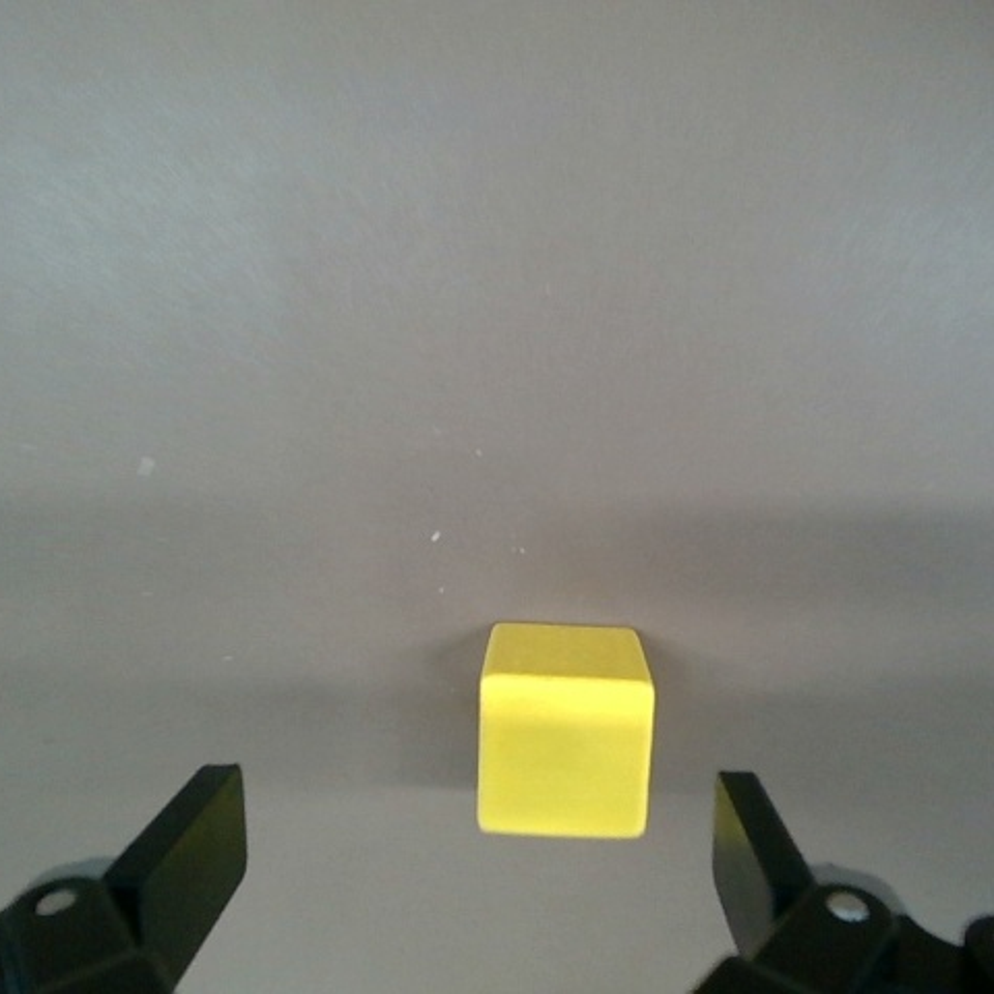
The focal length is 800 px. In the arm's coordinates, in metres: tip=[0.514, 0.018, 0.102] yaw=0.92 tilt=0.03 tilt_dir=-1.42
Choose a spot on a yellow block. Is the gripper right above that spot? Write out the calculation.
Yellow block: at (564, 688)
Spot straight below the gripper: (502, 687)
Gap right in the image ≈ 0.017 m
Gap up in the image ≈ 0.001 m
Image right, in the arm's axes = (cos(yaw), sin(yaw)) = (cos(0.92), sin(0.92)) = (0.606, 0.796)
Image up, in the arm's axes = (-sin(yaw), cos(yaw)) = (-0.796, 0.606)
Move = gap right × image right + gap up × image up = 0.017 × (0.606, 0.796) + 0.001 × (-0.796, 0.606) = (0.010, 0.014) m
Goal = tip + move = (0.514, 0.018) + (0.010, 0.014) = (0.524, 0.032) m
Length of the move = √(0.010² + 0.014²) = 0.017 m
Lined up (within 0.02 m)? 0.017 < 0.02, so yes
